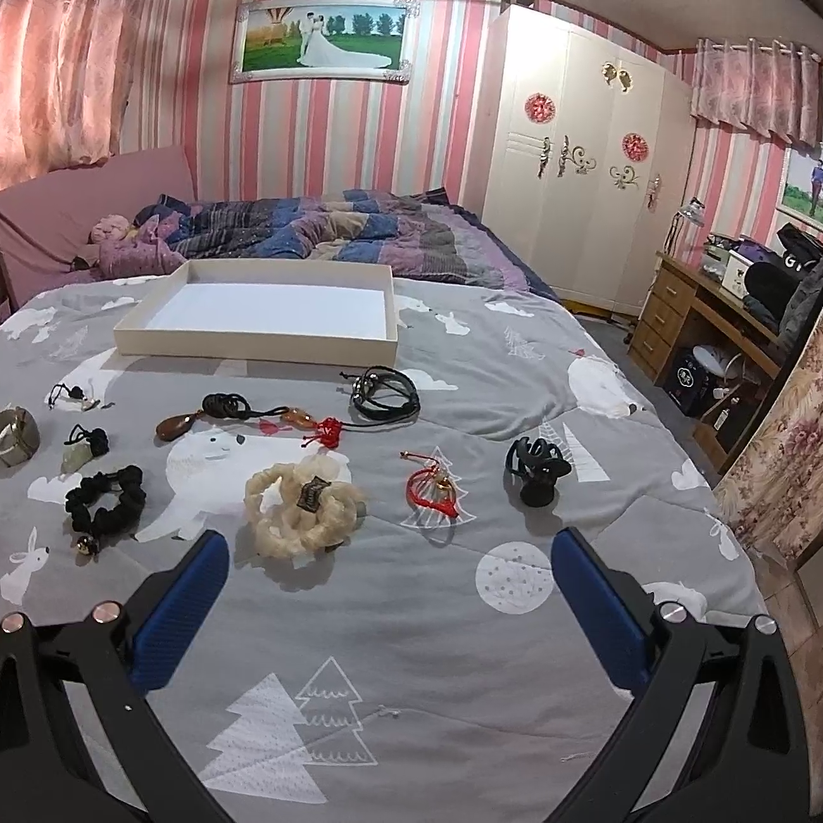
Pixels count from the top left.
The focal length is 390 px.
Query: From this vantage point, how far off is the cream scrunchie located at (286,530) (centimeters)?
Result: 24.5 cm
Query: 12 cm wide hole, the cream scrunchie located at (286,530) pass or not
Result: yep
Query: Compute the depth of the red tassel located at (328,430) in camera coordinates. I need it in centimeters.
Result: 31.7 cm
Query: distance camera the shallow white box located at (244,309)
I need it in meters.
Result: 0.479 m
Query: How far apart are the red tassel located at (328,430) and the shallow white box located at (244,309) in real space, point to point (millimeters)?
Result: 263 mm
